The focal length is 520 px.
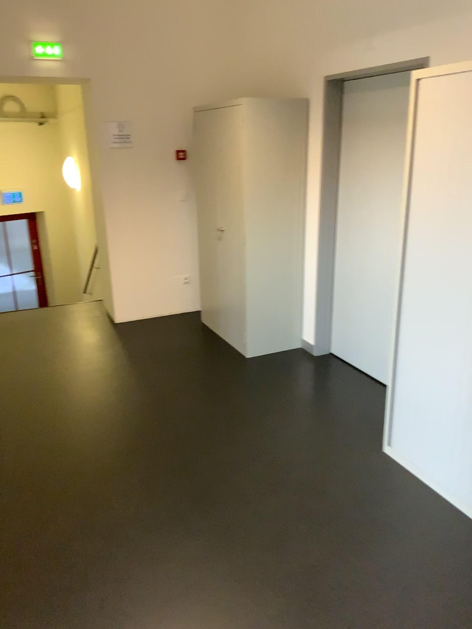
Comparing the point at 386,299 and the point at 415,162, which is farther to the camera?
the point at 386,299

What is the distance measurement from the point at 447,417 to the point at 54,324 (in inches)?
146

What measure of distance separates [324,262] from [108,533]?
2.45 metres

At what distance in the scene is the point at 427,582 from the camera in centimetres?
199

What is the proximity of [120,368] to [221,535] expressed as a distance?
194 centimetres

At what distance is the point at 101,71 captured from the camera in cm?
432

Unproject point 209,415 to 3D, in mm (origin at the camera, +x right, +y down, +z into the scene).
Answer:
(-161, 667, 3240)

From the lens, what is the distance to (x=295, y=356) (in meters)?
4.10

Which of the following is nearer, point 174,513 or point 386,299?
point 174,513

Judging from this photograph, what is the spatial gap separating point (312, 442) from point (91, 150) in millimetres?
3167

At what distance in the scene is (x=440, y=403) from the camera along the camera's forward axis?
238 cm

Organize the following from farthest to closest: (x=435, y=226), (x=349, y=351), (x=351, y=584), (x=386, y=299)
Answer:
(x=349, y=351) > (x=386, y=299) > (x=435, y=226) > (x=351, y=584)

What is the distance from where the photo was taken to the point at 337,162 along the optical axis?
12.3 ft

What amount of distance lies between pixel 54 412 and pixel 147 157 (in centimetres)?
248

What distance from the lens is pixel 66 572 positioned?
6.70 feet

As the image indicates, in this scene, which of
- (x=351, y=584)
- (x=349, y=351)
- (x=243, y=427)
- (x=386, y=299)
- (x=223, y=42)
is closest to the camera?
(x=351, y=584)

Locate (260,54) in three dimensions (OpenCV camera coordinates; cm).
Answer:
(21, -208, 429)

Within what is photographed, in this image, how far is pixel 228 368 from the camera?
3.91 m

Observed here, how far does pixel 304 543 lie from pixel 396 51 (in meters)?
2.59

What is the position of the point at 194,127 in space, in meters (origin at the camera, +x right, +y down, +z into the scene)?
(-0.36, -1.60, 4.64)

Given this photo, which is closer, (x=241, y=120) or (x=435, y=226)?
(x=435, y=226)

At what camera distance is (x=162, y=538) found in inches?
87.2

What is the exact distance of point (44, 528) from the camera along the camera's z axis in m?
2.28
